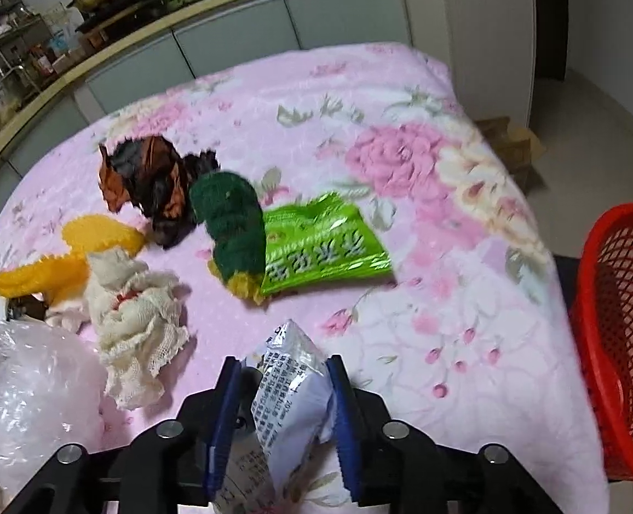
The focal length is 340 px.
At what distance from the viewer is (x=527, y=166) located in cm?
88.1

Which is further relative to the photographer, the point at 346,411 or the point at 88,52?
the point at 88,52

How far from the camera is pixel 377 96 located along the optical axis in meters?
0.269

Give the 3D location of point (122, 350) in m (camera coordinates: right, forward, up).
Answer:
(-0.089, 0.132, -0.042)

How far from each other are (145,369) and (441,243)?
0.156m

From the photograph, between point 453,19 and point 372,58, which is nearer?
point 372,58

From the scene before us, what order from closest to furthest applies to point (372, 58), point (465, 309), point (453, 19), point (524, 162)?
point (465, 309) < point (372, 58) < point (453, 19) < point (524, 162)

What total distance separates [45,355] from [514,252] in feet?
0.769

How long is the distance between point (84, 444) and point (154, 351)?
59 millimetres

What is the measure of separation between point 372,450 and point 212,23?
113.6 cm

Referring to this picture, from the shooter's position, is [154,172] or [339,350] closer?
[339,350]

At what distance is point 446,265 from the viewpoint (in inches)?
6.03

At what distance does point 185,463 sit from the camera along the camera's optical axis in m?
0.063

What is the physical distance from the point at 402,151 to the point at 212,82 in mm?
297

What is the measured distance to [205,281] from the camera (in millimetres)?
185

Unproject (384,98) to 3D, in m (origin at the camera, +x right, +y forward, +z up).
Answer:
(0.060, 0.264, 0.136)

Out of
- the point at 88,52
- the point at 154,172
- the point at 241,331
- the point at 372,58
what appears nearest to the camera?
the point at 241,331

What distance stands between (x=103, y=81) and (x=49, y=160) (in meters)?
0.727

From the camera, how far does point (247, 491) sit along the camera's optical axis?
0.091 metres

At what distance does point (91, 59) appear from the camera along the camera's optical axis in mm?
802

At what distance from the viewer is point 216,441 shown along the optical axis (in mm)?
69

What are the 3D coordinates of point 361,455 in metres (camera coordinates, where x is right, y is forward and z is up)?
(0.012, 0.069, -0.046)

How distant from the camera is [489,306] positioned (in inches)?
5.26
